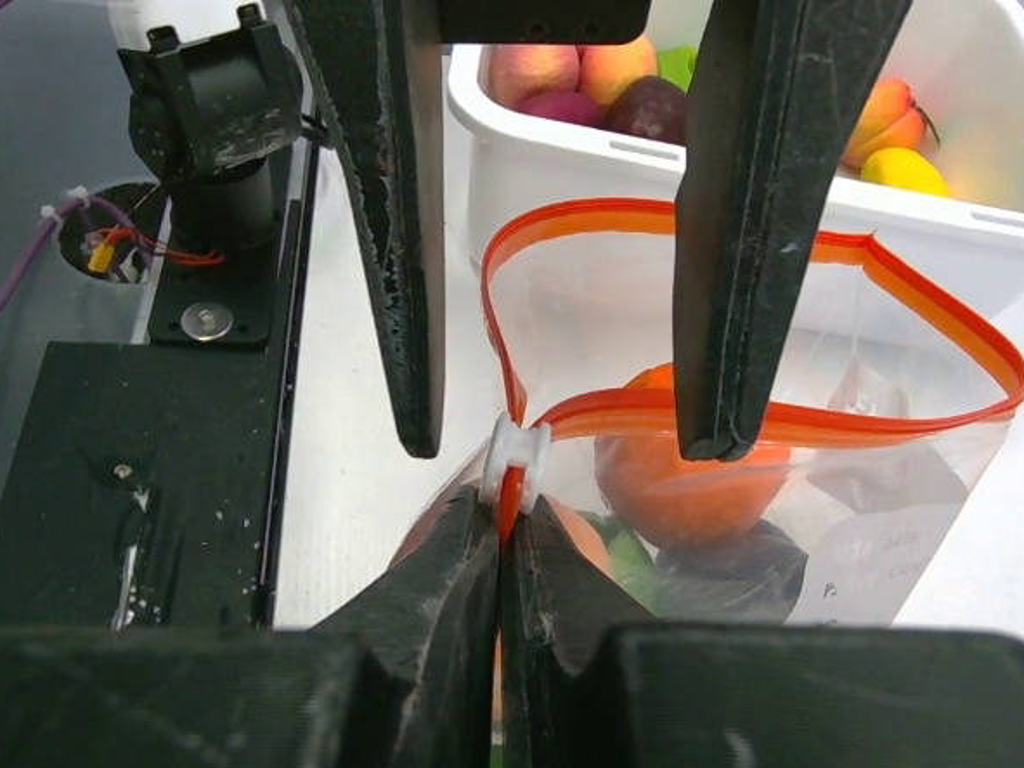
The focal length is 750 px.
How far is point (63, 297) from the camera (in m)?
0.453
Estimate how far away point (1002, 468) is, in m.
0.501
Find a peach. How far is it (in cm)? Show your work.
Location: (612, 65)
Opposite edges: (578, 90), (649, 42)
Size in pixels = √((649 - 578)² + (90 - 42)²) = 86 px
Physical size ≈ 6.7 cm
Distance from the camera = focal length × physical size / size in pixels = 750 × 6.7 / 86 = 58.4 cm
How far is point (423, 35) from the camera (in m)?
0.100
